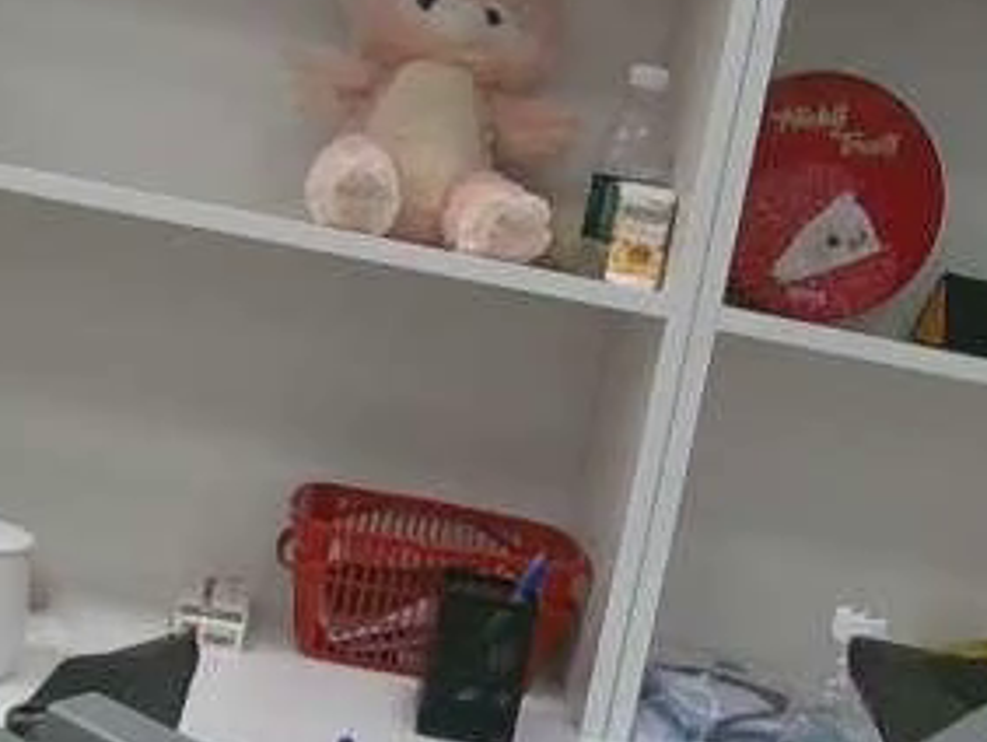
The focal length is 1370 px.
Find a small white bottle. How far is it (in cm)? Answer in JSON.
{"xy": [631, 187], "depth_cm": 106.4}
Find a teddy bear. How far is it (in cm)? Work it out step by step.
Location: (446, 64)
Edges: (302, 63), (571, 114)
Span in the image = √((571 - 302)² + (114 - 63)²) = 274 px
Real span ≈ 22.6 cm
Depth = focal length · real span / span in the image = 1370 · 22.6 / 274 = 113.0 cm
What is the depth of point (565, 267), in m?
1.187
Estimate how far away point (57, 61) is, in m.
1.220
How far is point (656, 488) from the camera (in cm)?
103.5
